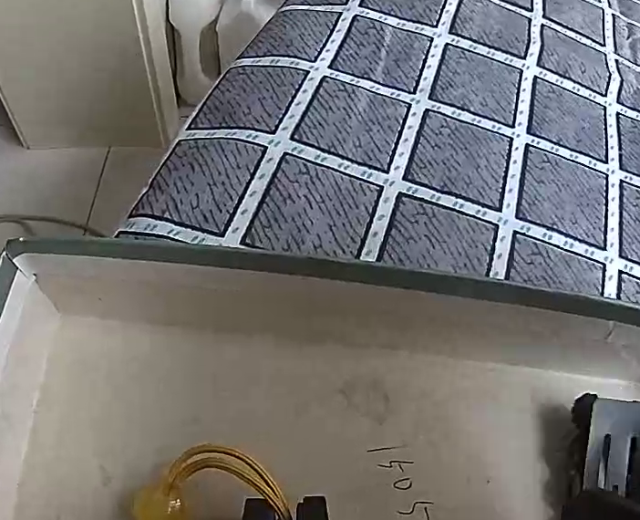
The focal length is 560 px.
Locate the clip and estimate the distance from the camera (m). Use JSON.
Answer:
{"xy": [612, 441], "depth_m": 0.128}

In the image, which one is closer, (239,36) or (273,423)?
(273,423)

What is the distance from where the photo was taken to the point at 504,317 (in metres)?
0.131

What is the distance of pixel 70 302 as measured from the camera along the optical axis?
0.140 m

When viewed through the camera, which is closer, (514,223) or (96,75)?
(514,223)

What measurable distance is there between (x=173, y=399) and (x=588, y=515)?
0.105 metres

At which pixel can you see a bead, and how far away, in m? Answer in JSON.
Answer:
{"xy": [160, 510], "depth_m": 0.116}

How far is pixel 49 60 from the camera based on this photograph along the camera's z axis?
2.431 ft

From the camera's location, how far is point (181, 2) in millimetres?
814

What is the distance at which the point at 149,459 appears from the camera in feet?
0.419

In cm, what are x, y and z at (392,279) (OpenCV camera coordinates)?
(1.6, 0.4, 12.7)

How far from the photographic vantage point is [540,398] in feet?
0.470

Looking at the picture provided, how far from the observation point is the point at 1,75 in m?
0.750

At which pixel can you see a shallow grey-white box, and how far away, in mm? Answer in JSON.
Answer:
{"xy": [375, 286], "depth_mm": 127}

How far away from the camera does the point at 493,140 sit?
200mm

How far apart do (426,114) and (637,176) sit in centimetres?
8.8

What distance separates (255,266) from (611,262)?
0.125 meters

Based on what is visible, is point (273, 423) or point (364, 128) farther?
point (364, 128)

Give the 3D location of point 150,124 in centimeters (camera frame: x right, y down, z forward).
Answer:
(-27.1, -23.0, 88.0)

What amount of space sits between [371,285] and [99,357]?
0.245 ft
